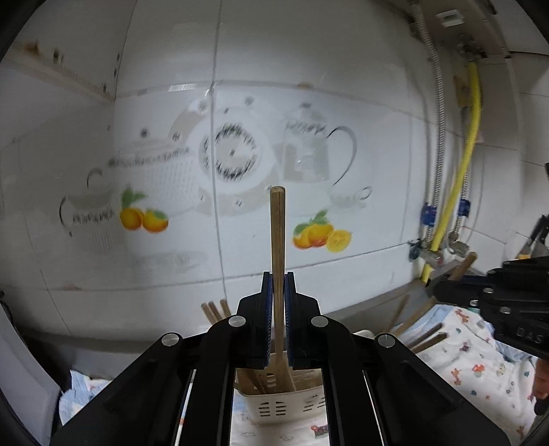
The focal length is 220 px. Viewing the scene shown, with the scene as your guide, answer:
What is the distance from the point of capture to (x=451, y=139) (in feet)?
1.151

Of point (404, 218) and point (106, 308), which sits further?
point (404, 218)

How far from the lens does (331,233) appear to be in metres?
0.316

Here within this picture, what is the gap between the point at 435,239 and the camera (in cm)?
39.9

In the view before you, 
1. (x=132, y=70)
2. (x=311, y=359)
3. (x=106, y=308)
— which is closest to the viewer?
(x=311, y=359)

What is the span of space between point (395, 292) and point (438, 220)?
19.3cm

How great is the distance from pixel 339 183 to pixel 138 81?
30.1 cm

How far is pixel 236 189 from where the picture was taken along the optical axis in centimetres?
25.6

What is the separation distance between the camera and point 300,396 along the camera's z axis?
0.656ft

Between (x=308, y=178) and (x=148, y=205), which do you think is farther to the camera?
(x=308, y=178)

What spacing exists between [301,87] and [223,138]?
0.121m

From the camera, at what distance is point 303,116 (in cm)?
25.2

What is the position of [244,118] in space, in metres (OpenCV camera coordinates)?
(-0.036, -0.122, 0.233)

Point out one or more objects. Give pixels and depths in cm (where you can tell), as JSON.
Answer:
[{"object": "white slotted utensil holder", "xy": [286, 404], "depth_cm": 20.6}, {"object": "wooden chopstick", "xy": [277, 242]}]

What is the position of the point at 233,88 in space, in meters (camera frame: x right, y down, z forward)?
(-0.049, -0.158, 0.217)

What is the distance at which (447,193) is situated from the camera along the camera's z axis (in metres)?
0.383

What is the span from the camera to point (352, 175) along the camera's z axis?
298 mm

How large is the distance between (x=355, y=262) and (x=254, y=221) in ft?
0.628
